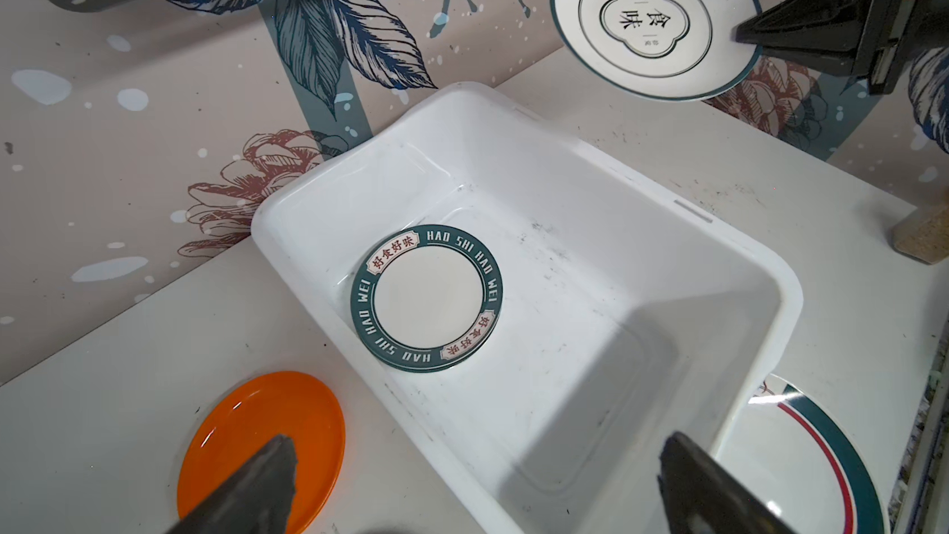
Query: Looking at a transparency of this image from the side where it reads correctly, is the top white plate at (653, 0) to the left or right?
Result: Right
Query: If I push the top white plate at (653, 0) from its right side, will it move toward the centre or away from the centre of the photo?
Result: Toward the centre
